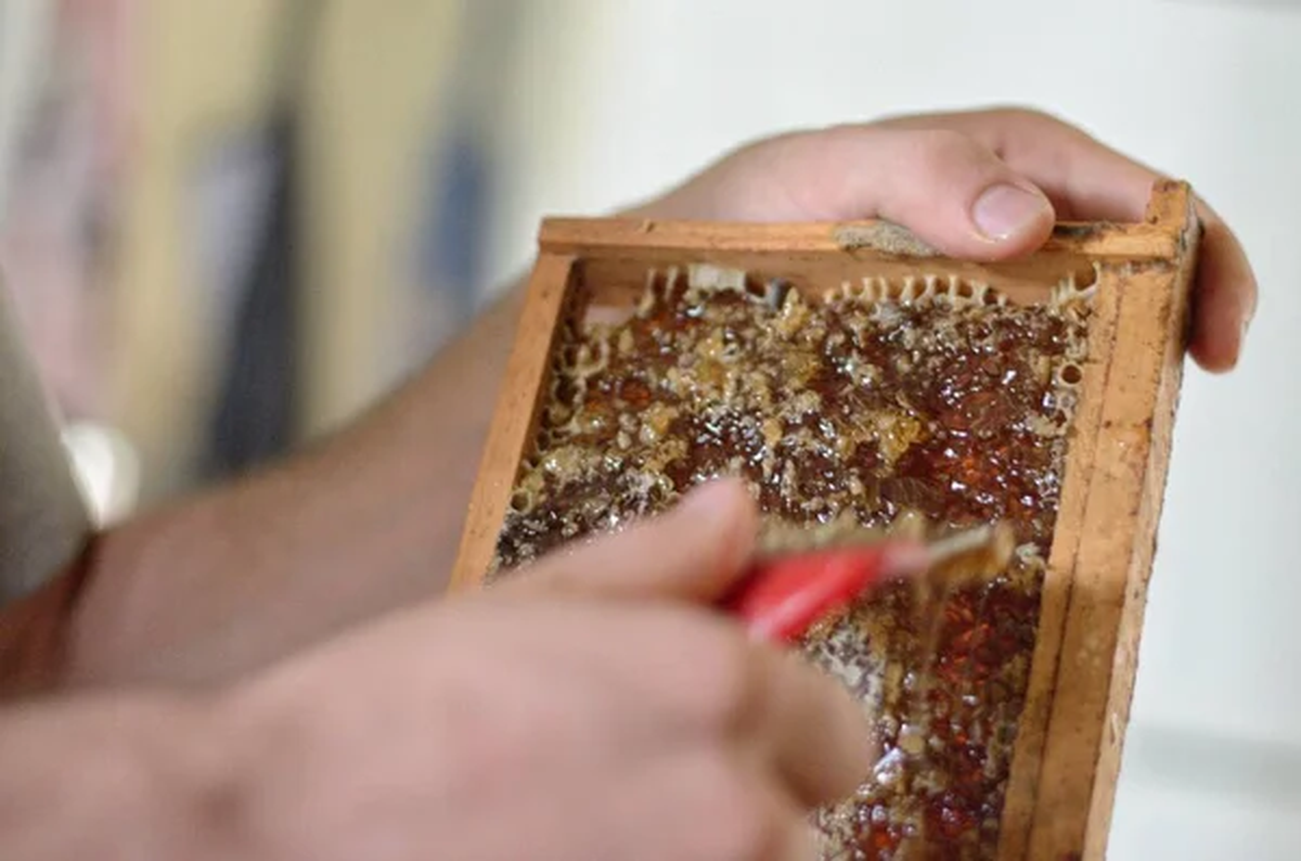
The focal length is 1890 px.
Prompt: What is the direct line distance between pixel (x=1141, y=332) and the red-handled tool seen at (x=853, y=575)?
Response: 5.3 in

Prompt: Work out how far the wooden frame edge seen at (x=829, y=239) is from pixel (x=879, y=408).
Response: 1.9 in

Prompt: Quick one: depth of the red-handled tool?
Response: 15.4 in

